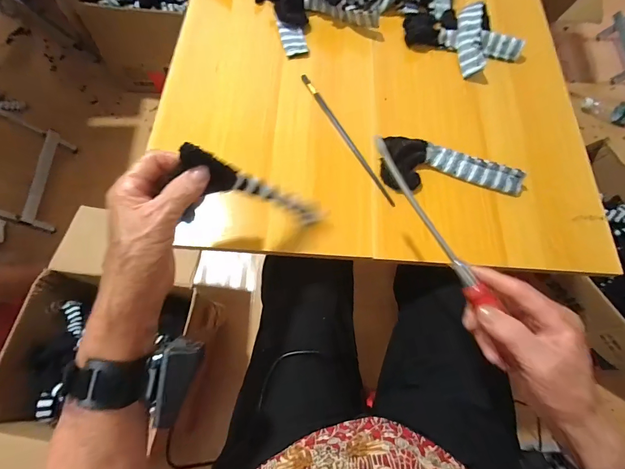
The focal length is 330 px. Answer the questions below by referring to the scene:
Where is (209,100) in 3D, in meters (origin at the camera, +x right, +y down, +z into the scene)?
(-0.143, -0.187, 0.463)

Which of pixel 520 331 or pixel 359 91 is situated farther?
pixel 359 91

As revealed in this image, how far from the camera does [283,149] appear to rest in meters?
0.442

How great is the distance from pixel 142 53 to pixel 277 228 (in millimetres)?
1134

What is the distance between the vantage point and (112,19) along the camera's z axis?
107.4 cm

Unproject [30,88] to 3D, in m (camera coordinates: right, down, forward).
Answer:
(-0.973, -0.502, 1.143)

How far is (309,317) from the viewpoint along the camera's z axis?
423mm

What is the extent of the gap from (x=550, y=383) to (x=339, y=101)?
404mm

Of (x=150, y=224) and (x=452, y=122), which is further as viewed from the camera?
(x=452, y=122)

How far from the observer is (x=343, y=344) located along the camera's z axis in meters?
0.434

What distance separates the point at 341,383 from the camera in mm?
404

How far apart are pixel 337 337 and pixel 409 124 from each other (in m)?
0.310

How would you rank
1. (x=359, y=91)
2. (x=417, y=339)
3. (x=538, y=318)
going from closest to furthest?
1. (x=538, y=318)
2. (x=417, y=339)
3. (x=359, y=91)

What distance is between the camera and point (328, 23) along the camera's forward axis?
0.538m

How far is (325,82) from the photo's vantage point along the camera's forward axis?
1.602 ft

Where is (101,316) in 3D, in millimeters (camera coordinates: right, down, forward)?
(-154, 60, 243)

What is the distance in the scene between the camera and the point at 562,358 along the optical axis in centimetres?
25.7

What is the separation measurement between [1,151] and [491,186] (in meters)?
1.451

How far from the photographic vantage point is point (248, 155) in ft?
1.421

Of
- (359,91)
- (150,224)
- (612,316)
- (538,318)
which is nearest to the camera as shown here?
(150,224)

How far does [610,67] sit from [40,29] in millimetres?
2060

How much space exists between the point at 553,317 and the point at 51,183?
117.8 centimetres

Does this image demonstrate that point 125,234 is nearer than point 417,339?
Yes
